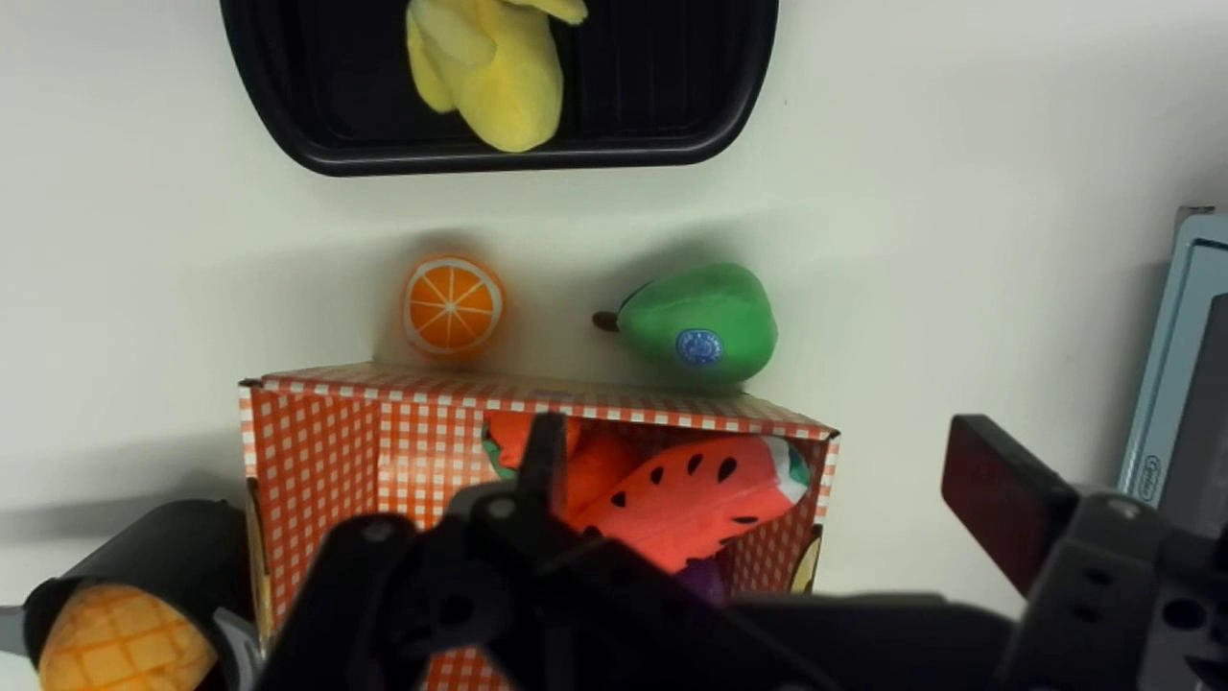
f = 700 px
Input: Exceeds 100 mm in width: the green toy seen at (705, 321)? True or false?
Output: False.
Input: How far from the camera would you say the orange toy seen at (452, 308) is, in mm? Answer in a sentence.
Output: The image puts the orange toy seen at (452, 308) at a depth of 355 mm.
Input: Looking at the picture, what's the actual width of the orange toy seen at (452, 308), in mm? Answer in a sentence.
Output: Measured across, the orange toy seen at (452, 308) comes to 51 mm.
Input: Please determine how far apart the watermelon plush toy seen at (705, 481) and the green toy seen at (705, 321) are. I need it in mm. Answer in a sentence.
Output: The estimated distance from the green toy seen at (705, 321) to the watermelon plush toy seen at (705, 481) is 78 mm.
